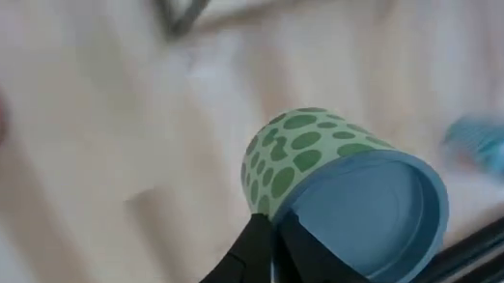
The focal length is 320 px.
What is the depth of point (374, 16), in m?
0.285
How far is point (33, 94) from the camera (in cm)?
21.5
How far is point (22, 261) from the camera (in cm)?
23.7
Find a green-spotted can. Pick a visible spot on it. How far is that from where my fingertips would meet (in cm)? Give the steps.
Where the fingertips would meet: pixel (266, 229), depth ≈ 10.9 cm
Green-spotted can: pixel (364, 193), depth ≈ 11.8 cm
Ahead = object depth − fingertip depth = 11.8 − 10.9 = 0.9 cm
Right of the fingertips ≈ 3.8 cm
Down from the fingertips ≈ -1.2 cm
Straight-line distance = √(ahead² + right² + down²) = √(0.9² + 3.8² + (-1.2)²) = 4.1 cm
